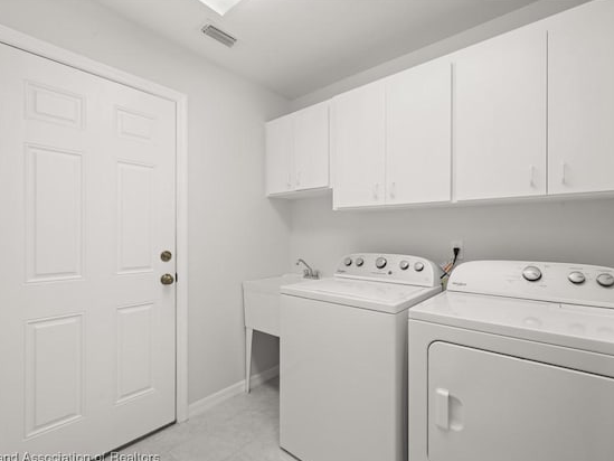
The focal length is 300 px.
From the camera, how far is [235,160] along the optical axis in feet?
7.66

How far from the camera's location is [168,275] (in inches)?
75.3

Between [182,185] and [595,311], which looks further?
[182,185]

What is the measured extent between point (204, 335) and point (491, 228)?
1987mm

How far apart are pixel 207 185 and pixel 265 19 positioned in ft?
3.56

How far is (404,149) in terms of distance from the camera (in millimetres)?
1698

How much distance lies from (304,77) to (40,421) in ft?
8.73

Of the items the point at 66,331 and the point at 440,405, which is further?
the point at 66,331

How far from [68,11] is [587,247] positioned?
113 inches

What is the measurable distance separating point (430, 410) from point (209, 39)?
7.69ft

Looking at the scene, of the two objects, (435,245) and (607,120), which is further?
(435,245)

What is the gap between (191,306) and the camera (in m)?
2.06

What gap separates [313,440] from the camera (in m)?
1.54

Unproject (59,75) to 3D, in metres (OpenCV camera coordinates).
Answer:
(-1.22, -0.77, 1.53)

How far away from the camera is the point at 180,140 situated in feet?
6.53

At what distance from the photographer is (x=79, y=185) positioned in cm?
158

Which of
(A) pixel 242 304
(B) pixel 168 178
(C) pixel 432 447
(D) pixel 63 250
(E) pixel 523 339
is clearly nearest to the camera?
(E) pixel 523 339

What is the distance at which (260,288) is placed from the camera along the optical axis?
2.23 metres

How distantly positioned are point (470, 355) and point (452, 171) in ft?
2.96

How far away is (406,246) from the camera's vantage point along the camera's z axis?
2087 millimetres

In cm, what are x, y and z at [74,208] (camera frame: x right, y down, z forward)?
(-118, -11, 157)

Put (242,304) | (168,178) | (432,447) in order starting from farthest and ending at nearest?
(242,304), (168,178), (432,447)

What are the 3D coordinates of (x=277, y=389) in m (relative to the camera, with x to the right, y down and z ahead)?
(-0.23, 1.27, 2.41)
